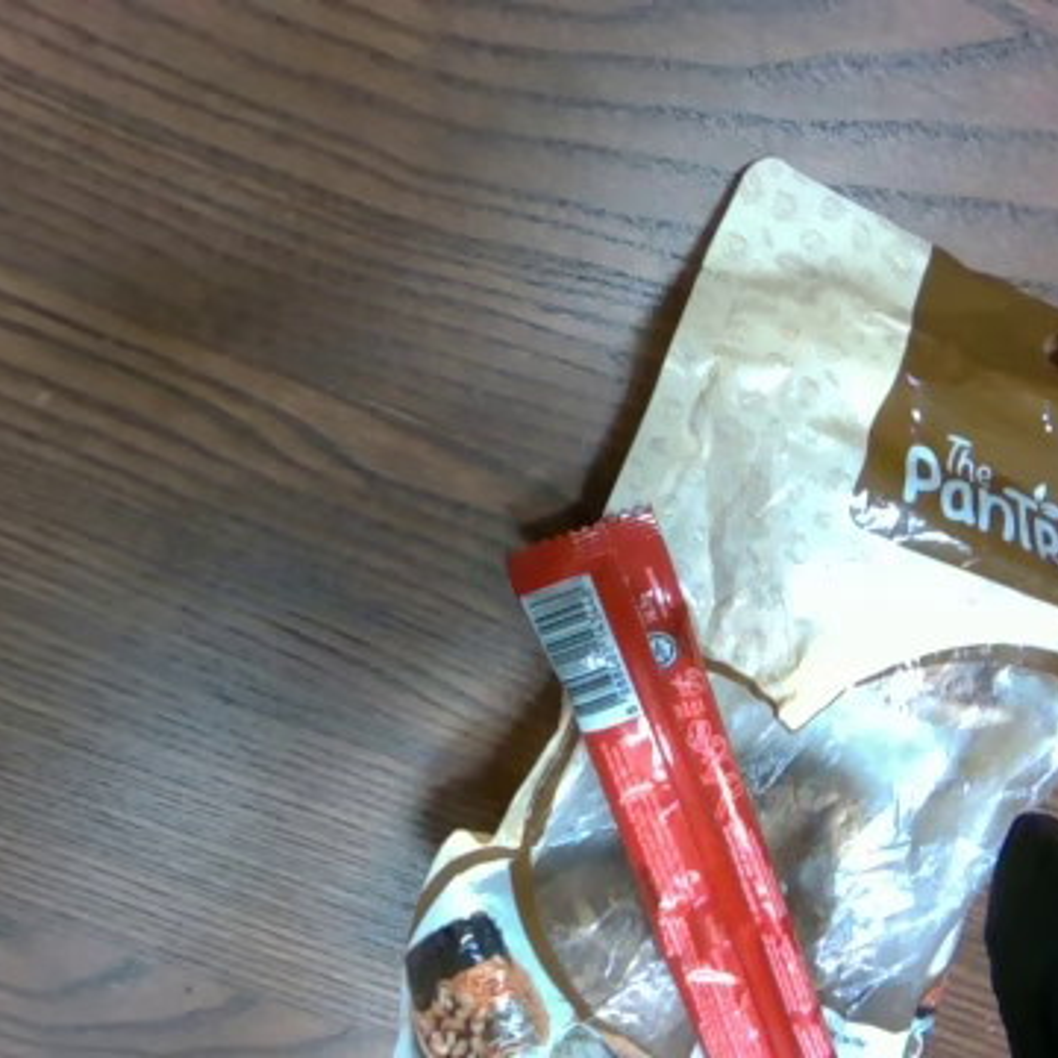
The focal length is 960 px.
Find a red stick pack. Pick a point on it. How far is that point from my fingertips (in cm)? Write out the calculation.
Where the fingertips would meet: at (459, 869), depth ~ 9.5 cm
Red stick pack: at (598, 586), depth ~ 20.2 cm
Forward = object depth - fingertip depth = 20.2 - 9.5 = 10.7 cm
Right of the fingertips ~ 2.8 cm
Down from the fingertips ~ -2.2 cm
Total distance = sqrt(forward**2 + right**2 + down**2) = sqrt(10.7**2 + 2.8**2 + (-2.2)**2) = 11.3 cm
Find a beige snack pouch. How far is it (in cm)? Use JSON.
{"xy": [988, 512], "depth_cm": 19.2}
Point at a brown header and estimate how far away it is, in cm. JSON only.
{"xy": [1030, 436], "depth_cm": 19.3}
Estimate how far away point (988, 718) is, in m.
0.201
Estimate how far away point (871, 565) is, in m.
0.194
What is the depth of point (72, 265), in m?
0.201
